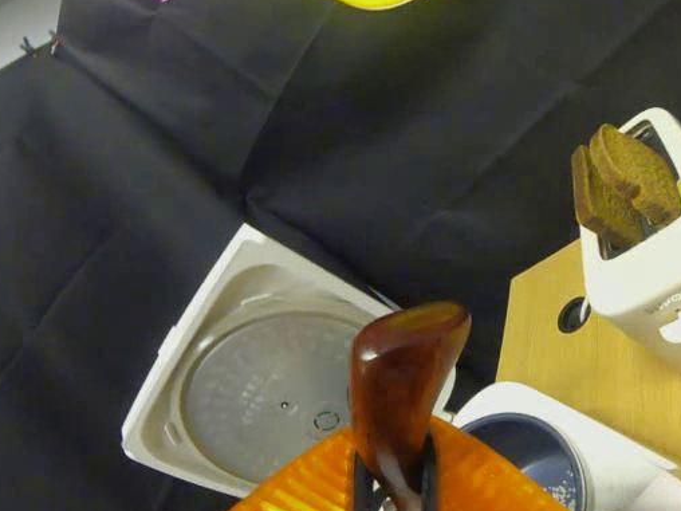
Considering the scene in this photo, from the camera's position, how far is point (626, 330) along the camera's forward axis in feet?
0.90

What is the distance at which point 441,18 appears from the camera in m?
0.52

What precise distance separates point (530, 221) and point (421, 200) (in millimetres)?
199

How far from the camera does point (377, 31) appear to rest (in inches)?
22.56

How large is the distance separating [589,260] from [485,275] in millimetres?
512

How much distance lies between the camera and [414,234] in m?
0.81

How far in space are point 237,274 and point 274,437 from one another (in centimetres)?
15.4

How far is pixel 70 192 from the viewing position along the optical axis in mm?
873

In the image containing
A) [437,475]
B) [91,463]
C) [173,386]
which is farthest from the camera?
[91,463]

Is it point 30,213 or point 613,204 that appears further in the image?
point 30,213

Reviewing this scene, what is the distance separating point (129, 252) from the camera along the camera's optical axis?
0.87 meters

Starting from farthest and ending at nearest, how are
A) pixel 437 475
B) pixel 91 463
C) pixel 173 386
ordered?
pixel 91 463, pixel 173 386, pixel 437 475

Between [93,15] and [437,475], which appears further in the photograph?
[93,15]

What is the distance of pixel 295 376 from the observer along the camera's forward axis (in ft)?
1.04

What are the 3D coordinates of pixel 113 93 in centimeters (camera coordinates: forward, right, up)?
(87.0, -56.3, 42.9)

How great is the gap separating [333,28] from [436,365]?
66.3cm

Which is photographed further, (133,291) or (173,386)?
(133,291)

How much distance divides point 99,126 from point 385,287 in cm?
79.3

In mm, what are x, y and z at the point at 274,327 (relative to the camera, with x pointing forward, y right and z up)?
(306, -49, -59)

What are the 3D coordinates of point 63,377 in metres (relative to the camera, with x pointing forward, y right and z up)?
(0.749, -0.598, -0.298)

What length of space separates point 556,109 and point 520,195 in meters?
0.18

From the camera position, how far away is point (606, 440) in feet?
0.65

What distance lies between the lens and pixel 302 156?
0.77m
